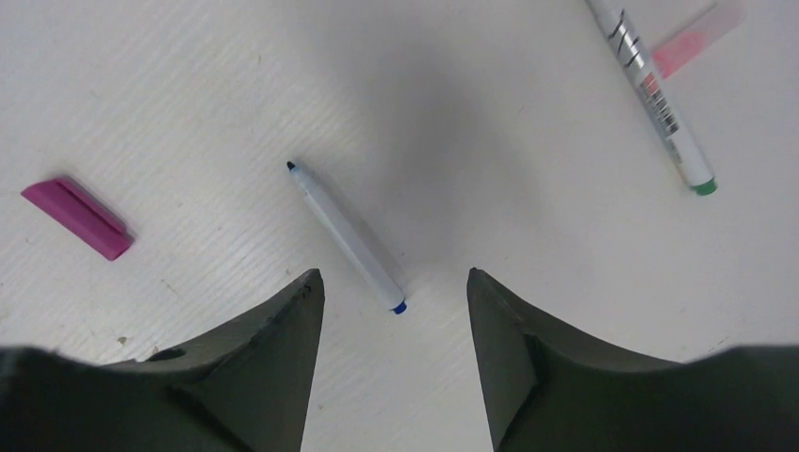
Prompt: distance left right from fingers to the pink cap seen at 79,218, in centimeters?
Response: left 13.2 cm

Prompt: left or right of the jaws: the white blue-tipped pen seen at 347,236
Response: left

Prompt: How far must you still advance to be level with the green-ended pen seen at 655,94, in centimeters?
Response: about 8.0 cm

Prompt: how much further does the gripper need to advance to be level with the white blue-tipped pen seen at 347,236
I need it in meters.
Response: about 0.036 m

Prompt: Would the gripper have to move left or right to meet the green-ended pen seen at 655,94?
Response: right

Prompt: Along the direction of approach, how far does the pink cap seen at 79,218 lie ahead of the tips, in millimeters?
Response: about 29 mm

